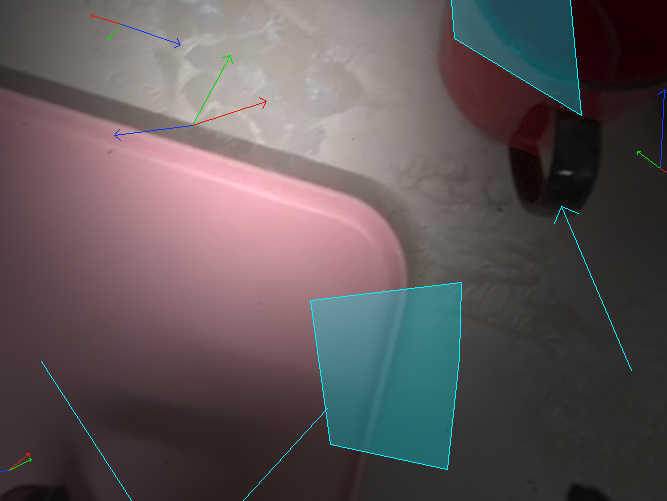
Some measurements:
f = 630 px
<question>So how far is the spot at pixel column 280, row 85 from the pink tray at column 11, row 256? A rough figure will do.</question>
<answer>about 137mm</answer>
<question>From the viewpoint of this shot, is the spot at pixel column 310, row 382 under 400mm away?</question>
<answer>yep</answer>
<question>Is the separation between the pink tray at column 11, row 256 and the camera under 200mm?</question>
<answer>nope</answer>
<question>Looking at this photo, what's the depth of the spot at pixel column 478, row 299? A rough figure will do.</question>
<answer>about 271mm</answer>
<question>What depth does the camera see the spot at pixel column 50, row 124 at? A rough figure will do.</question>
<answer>about 278mm</answer>
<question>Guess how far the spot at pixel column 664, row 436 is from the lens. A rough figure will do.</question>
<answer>about 266mm</answer>
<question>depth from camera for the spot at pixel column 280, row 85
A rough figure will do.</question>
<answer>about 281mm</answer>
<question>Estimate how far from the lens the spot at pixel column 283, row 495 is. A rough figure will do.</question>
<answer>about 263mm</answer>
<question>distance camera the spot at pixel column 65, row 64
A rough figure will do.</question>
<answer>about 284mm</answer>
